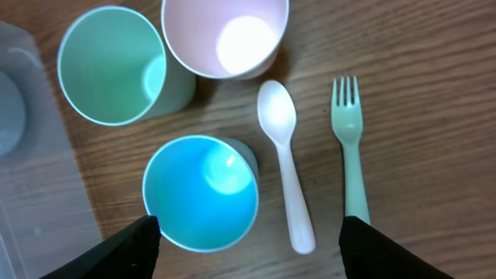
Q1. The teal cup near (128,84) would fall on which page of a book spread, left or right, if the image is printed mirrored?
Options: left | right
A1. right

Q2. If the image gets a direction arrow showing which way the gripper must move to reach the teal cup, does it point right or left?
Options: right | left
A2. left

